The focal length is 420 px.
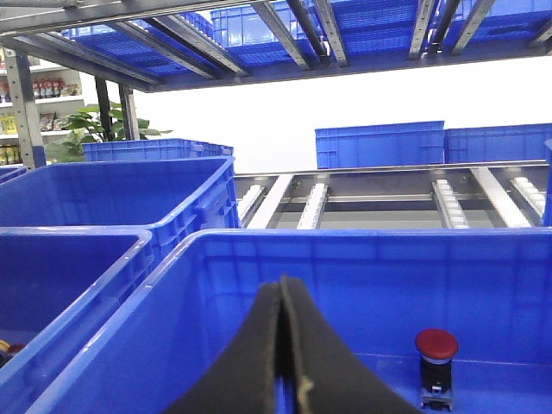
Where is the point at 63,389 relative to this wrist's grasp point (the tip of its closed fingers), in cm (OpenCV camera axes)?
(-14.0, 9.2, 15.8)

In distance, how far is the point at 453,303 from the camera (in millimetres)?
427

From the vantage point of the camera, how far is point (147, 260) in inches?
18.63

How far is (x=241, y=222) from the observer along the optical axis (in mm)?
833

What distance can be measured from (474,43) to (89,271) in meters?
1.257

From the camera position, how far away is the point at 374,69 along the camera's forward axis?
1384 millimetres

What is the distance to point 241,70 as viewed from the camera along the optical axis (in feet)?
4.826

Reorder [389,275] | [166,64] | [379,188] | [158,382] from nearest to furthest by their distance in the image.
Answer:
[158,382]
[389,275]
[379,188]
[166,64]

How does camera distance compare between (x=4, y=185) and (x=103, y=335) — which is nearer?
(x=103, y=335)

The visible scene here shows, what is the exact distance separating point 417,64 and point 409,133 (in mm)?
372

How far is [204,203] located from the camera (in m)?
0.600

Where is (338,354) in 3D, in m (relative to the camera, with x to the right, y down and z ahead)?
(0.011, 0.029, 0.078)

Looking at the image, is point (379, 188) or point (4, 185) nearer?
point (4, 185)

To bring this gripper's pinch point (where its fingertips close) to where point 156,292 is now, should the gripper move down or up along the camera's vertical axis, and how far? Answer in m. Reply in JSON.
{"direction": "down", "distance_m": 0.054}

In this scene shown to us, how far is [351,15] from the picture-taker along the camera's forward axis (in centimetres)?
108.7

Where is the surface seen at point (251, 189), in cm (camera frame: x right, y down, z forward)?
(-6.3, -2.0, 95.5)

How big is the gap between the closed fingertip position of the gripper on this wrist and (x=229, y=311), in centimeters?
40.3

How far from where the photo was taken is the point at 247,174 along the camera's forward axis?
99.8 centimetres

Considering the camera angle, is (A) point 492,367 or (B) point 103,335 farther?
(A) point 492,367

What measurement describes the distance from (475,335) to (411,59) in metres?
1.105

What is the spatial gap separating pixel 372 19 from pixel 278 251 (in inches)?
34.51

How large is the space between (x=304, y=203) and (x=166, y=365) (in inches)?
23.33

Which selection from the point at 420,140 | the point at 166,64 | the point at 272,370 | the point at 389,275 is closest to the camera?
the point at 272,370

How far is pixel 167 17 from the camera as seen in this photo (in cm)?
102.7

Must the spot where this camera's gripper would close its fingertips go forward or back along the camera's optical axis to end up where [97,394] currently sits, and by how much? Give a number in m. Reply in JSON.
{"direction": "forward", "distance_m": 0.185}

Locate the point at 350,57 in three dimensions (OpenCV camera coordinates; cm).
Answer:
(23.4, -46.2, 139.3)

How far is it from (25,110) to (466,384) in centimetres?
178.8
